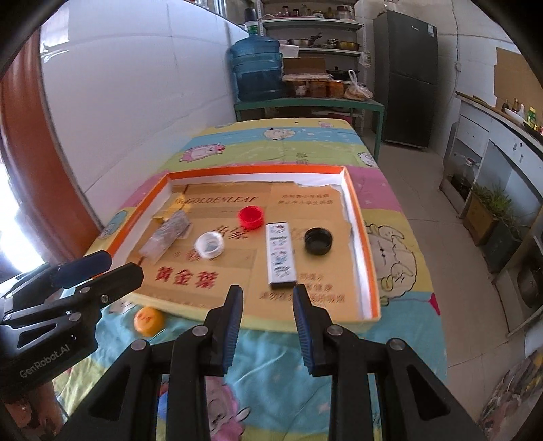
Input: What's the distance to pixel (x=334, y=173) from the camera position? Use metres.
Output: ~0.289 metres
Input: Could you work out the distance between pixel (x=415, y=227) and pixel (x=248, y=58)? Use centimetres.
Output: ~126.3 centimetres
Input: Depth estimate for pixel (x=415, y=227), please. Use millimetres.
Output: ~920 millimetres
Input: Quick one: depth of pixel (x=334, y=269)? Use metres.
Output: ~0.199 metres
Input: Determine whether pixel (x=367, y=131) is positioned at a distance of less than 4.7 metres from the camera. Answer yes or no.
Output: Yes
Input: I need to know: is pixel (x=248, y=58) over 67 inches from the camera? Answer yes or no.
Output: No
